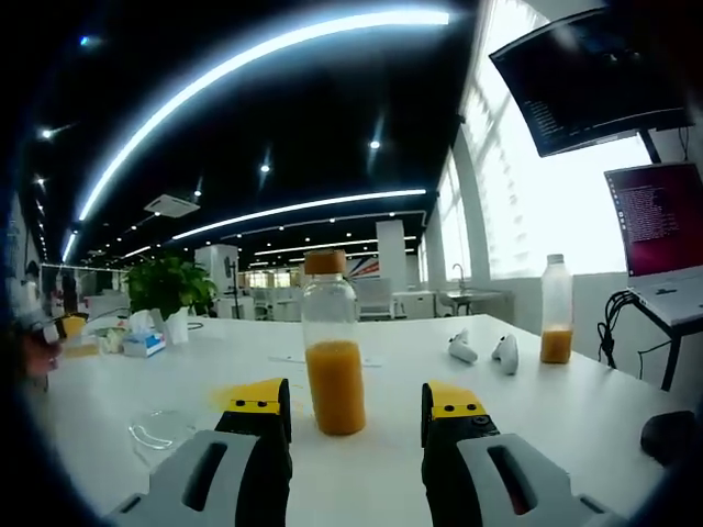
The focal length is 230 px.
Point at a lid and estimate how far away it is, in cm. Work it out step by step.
Position in the image: (321, 262)
Endpoints: (304, 261), (345, 261)
Apparent span = 345 - 304 = 41 px
Physical span ≈ 4.6 cm
Depth = focal length * physical span / apparent span = 230 * 4.6 / 41 = 25.8 cm
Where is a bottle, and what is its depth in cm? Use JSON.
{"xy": [333, 356], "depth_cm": 23.6}
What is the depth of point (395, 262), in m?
4.69
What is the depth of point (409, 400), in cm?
31.8
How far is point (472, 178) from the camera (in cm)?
213.0
